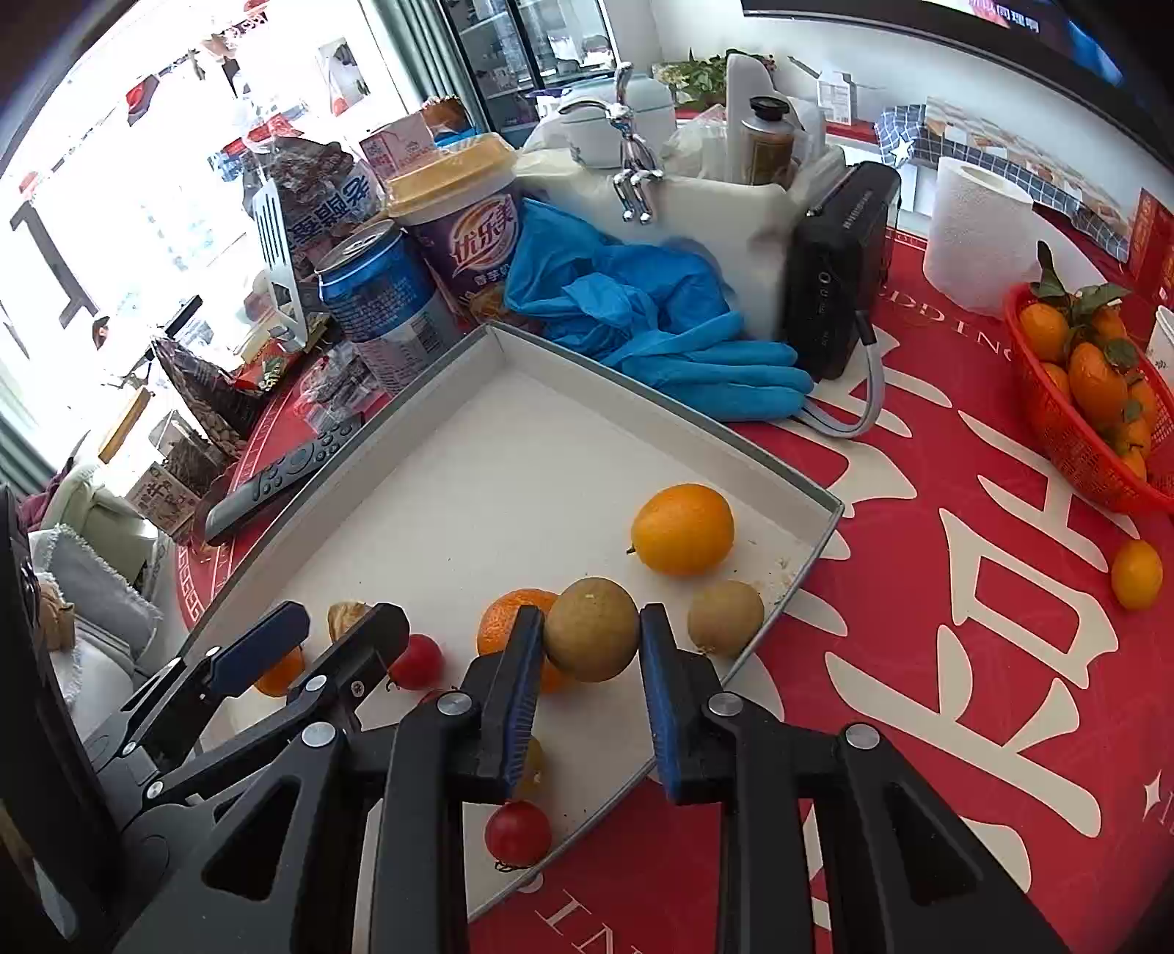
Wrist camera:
the small round tan fruit at x=593, y=624 depth from viewpoint (meters):
0.108
estimated width of the orange at x=682, y=531 (meters):
0.037
the small round tan fruit at x=593, y=624 aperture needed (meters):
0.024
the black radio at x=841, y=249 depth (from camera) (meters):
0.146
